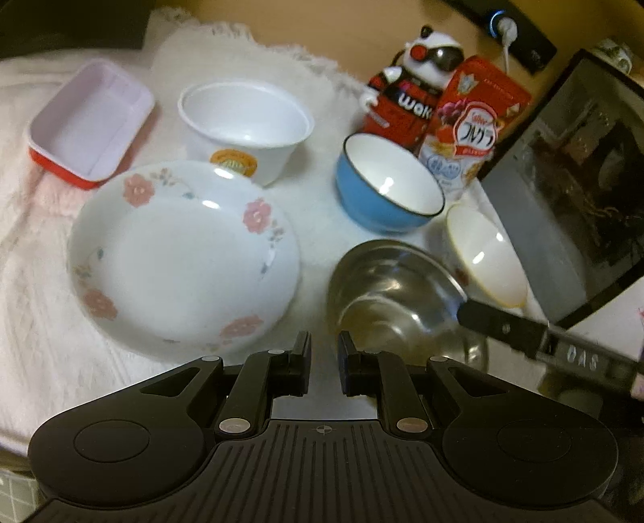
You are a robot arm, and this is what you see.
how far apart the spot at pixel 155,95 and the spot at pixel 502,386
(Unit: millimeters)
461mm

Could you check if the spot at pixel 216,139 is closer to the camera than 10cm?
No

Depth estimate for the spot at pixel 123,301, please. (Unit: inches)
7.6in

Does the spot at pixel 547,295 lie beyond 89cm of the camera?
No

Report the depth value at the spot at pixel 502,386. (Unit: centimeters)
7.1cm

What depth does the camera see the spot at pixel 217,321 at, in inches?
8.6in

